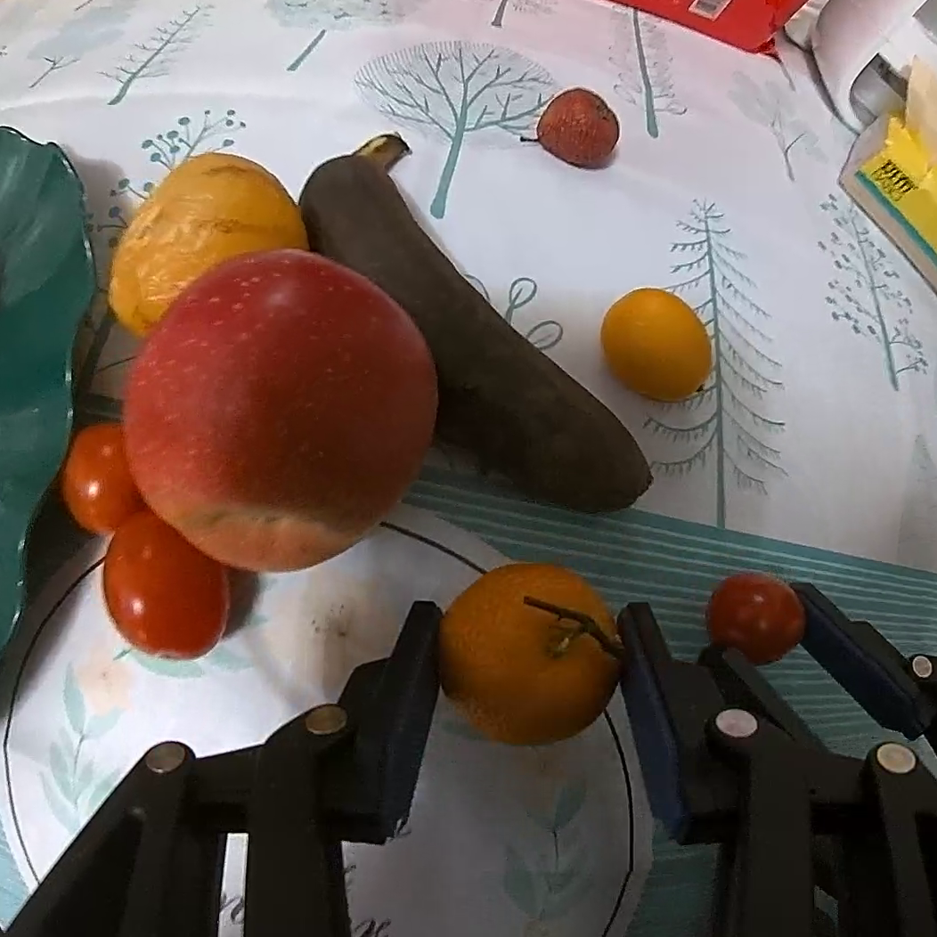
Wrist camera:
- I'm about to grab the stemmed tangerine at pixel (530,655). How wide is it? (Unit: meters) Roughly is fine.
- The stemmed tangerine at pixel (530,655): about 0.03 m.
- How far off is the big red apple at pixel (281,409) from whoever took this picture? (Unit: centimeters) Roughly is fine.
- The big red apple at pixel (281,409) sits about 8 cm away.
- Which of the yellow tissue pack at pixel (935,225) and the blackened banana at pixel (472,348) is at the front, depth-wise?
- It looks like the blackened banana is nearer.
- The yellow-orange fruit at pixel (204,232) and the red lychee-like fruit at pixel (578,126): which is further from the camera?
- The red lychee-like fruit is further.
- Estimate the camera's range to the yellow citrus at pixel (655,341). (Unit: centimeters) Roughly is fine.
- I'd say 15 cm.
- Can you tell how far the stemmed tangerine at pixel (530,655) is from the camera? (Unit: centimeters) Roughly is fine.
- That's 10 cm.
